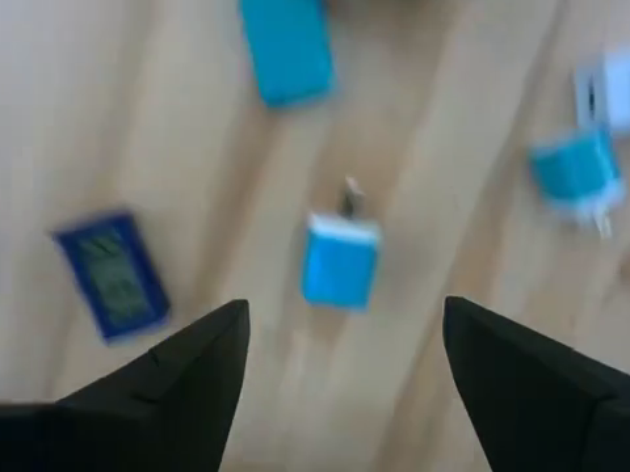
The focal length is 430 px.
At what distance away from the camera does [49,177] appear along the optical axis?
8.10 inches

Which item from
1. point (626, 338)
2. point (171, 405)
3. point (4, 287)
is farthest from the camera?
point (626, 338)

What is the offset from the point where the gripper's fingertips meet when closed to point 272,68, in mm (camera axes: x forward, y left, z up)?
(77, 27, 94)

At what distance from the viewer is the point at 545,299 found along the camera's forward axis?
235 mm

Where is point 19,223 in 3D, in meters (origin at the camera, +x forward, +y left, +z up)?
(0.210, 0.149, 0.006)

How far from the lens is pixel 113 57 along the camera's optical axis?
0.20 metres

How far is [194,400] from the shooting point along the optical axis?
0.07m

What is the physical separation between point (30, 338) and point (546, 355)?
24.6 cm

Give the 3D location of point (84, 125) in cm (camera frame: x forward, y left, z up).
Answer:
(20.2, 11.1, 5.3)

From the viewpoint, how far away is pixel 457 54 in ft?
0.67

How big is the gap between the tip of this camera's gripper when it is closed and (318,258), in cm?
8.1

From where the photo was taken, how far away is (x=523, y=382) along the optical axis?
7.3 cm

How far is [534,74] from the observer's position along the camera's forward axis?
0.687 ft

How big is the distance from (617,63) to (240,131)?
0.570 ft

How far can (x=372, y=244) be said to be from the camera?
189 millimetres

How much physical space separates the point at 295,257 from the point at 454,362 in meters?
0.13

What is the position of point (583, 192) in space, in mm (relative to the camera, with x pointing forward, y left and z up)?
(193, -122, 20)

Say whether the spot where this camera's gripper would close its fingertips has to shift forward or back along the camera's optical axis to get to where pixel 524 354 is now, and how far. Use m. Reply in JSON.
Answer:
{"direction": "back", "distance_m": 0.037}

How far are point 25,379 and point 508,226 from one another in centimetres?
27.4

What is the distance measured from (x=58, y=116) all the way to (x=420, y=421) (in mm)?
252

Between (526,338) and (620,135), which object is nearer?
(526,338)

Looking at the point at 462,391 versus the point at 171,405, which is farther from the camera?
the point at 462,391

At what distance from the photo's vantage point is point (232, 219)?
0.708 ft

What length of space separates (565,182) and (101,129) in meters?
0.22

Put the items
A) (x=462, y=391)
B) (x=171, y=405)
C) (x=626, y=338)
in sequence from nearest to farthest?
(x=171, y=405), (x=462, y=391), (x=626, y=338)

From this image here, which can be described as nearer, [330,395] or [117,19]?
[117,19]

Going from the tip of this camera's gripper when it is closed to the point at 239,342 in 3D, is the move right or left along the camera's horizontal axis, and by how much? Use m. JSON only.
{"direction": "left", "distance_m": 0.026}
